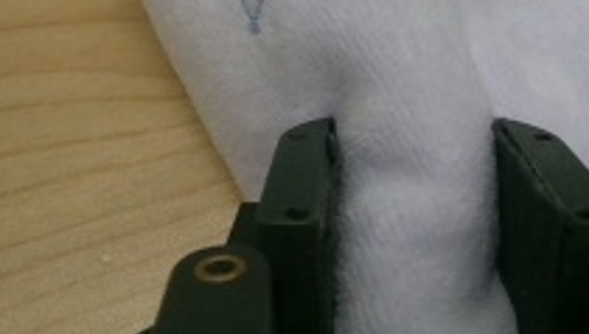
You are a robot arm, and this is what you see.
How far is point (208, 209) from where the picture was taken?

4.5 inches.

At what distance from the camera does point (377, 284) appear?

3.2 inches.

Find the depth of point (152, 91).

4.9 inches.

